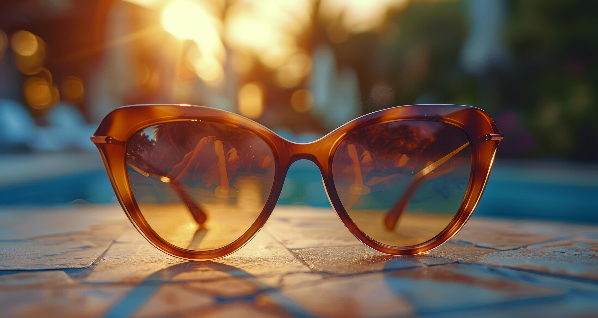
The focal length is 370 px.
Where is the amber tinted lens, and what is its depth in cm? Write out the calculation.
Pixel: (199, 181)
Opposite edges: (127, 168), (268, 193)
Size in the image = √((268 - 127)² + (193 - 168)²) = 143 px
Actual size ≈ 4.9 cm
Distance from the camera = focal length · actual size / size in the image = 370 · 4.9 / 143 = 12.7 cm
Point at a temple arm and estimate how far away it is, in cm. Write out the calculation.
Pixel: (421, 177)
Opposite edges: (384, 219), (501, 133)
Size in the image = √((501 - 384)² + (219 - 133)²) = 145 px
Actual size ≈ 5.6 cm
Distance from the camera = focal length · actual size / size in the image = 370 · 5.6 / 145 = 14.3 cm
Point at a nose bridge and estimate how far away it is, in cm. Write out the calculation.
Pixel: (309, 152)
Opposite edges: (285, 147), (328, 156)
Size in the image = √((328 - 285)² + (156 - 147)²) = 44 px
Actual size ≈ 1.6 cm
Distance from the camera = focal length · actual size / size in the image = 370 · 1.6 / 44 = 13.5 cm
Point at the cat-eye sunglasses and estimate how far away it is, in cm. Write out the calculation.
Pixel: (250, 167)
Opposite edges: (109, 176), (489, 173)
Size in the image = √((489 - 109)² + (176 - 173)²) = 380 px
Actual size ≈ 13.6 cm
Distance from the camera = focal length · actual size / size in the image = 370 · 13.6 / 380 = 13.2 cm
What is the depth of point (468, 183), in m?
0.137
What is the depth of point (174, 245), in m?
0.123
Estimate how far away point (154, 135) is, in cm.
12.6
